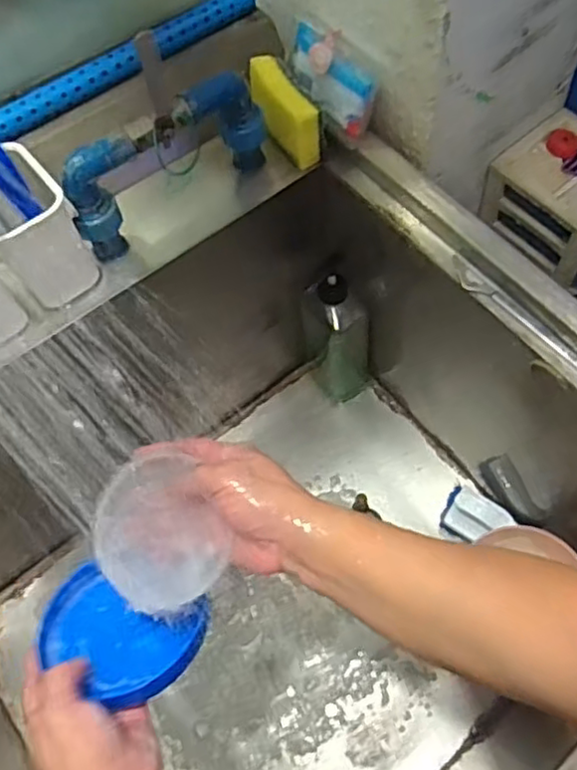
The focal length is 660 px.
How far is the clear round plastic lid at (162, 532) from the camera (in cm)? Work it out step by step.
Edge pixels: (124, 464), (190, 604)
True size ≈ 11.1 cm
Apparent size = √((190 - 124)² + (604 - 464)²) = 155 px
Depth = focal length × true size / apparent size = 660 × 11.1 / 155 = 47.3 cm
